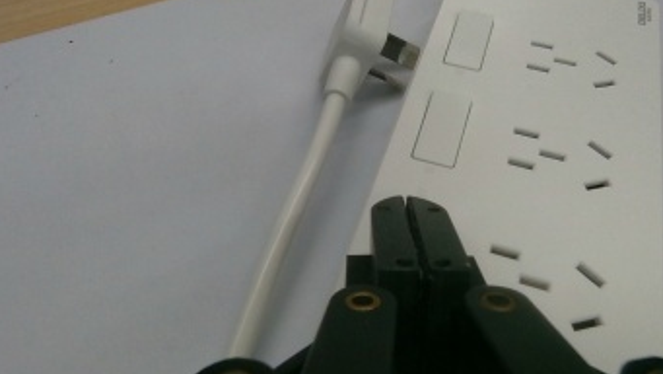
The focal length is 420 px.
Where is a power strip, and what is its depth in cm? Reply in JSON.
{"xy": [525, 143], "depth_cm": 13.6}
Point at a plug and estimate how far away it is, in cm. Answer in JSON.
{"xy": [362, 39], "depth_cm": 15.2}
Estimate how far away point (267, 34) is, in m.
0.198
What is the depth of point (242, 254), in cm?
14.5
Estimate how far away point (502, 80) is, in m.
0.149
